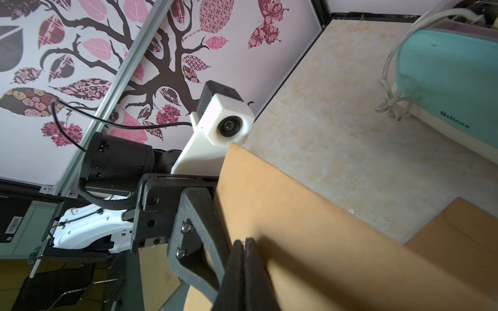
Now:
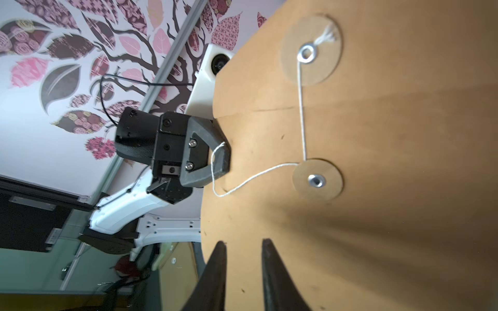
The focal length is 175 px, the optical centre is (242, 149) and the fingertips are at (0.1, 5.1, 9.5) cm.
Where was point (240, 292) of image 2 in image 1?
out of view
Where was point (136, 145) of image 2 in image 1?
[108, 186]
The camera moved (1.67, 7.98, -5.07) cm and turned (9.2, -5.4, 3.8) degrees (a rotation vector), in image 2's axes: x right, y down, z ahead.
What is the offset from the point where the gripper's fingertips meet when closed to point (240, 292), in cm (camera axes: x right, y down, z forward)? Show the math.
Match in image 1: out of view, so can't triangulate
Estimated depth ≈ 12.1 cm
Right of the camera ≈ -0.1 cm
Down from the camera ≈ 9.2 cm
Offset = (right, down, depth) - fingertips = (-0.1, 9.2, 12.1) - (0.1, 5.1, 9.5) = (-0.2, 4.1, 2.6) cm
If I closed now, would that point be between the fingertips? no
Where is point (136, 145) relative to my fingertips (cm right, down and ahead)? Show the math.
Match in image 1: (108, 186)
Lens distortion: small
Without the rotation = (108, 186) rotated by (-9.2, 5.4, -3.8) degrees = (130, 221)
Disparity in y = 221 - 145 = 76 px
Pixels from centre = 221 - 149 = 72 px
Depth = (focal length × move down - pixels from centre × move ahead) / disparity = (175 × 7.98 - 72 × (-5.07)) / 76 = (1396.5 - (-365.04)) / 76 = 1761.54 / 76 = 23.2 cm
Right of the camera = (x - centre x) × depth / focal length = (136 - 242) × 23.2 / 175 = -14.1 cm
Down from the camera = (y - centre y) × depth / focal length = (145 - 149) × 23.2 / 175 = -0.5 cm
Offset = (right, down, depth) - fingertips = (-14.1, -0.5, 23.2) - (0.1, 5.1, 9.5) = (-14.2, -5.6, 13.7) cm
If I closed now, would that point be between the fingertips? no
